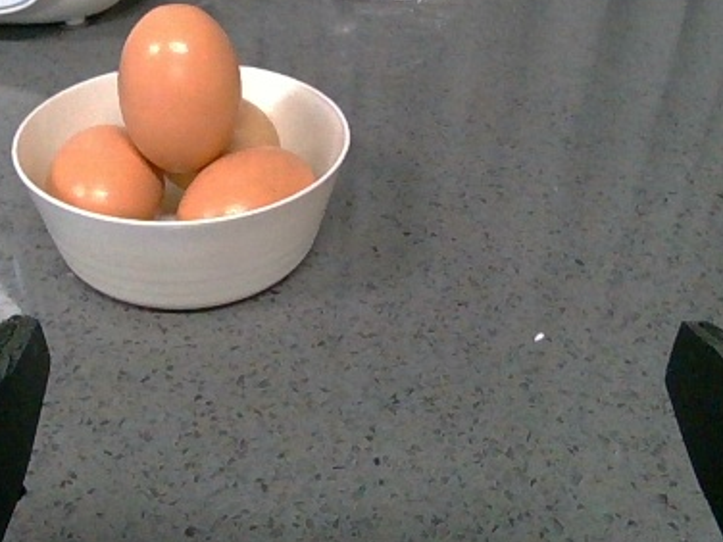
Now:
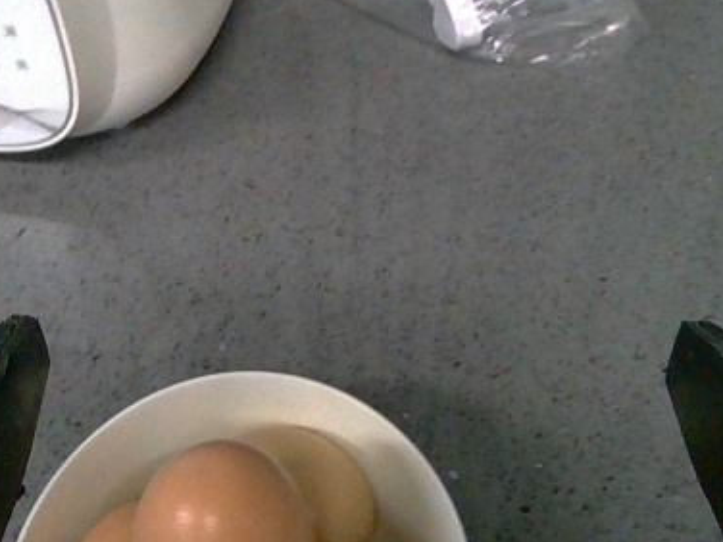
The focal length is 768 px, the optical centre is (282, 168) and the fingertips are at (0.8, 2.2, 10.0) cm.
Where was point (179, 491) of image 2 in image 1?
[156, 30]
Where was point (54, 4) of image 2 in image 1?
out of view
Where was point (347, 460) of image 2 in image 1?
[262, 118]
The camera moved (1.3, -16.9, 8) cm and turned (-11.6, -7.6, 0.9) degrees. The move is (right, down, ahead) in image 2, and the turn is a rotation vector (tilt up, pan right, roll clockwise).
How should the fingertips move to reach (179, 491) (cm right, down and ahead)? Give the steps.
In image 1: (156, 30)
Lens distortion: small
With the camera's turn undone = (156, 30) rotated by (11.6, 7.6, -0.9) degrees = (251, -135)
Shift in y = -135 − 491 = -626 px
Pixels from centre = -135 − 168 = -303 px
Depth = (focal length × move down − pixels from centre × move ahead) ÷ shift = (768 × (-16.9) − (-303) × 8) ÷ (-626) = (-12979.2 − (-2424)) ÷ (-626) = -10555.2 ÷ (-626) = 16.9 cm
Right of the camera = (x − centre x) × depth ÷ focal length = (179 − 282) × 16.9 ÷ 768 = -2.3 cm
Down from the camera = (y − centre y) × depth ÷ focal length = (491 − 168) × 16.9 ÷ 768 = 7.1 cm
From the fingertips = (right, down, depth) − fingertips = (-2.3, 7.1, 16.9) − (0.8, 2.2, 10.0) = (-3.1, 4.9, 6.9) cm
Between the fingers? no
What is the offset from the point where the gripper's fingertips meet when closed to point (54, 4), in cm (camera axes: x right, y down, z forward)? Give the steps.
In image 1: out of view, so can't triangulate
Depth by eye ≈ 29.9 cm
Right of the camera = (x − centre x) × depth ÷ focal length = (54 − 282) × 29.9 ÷ 768 = -8.9 cm
Down from the camera = (y − centre y) × depth ÷ focal length = (4 − 168) × 29.9 ÷ 768 = -6.4 cm
From the fingertips = (right, down, depth) − fingertips = (-8.9, -6.4, 29.9) − (0.8, 2.2, 10.0) = (-9.7, -8.6, 19.9) cm
Between the fingers? no
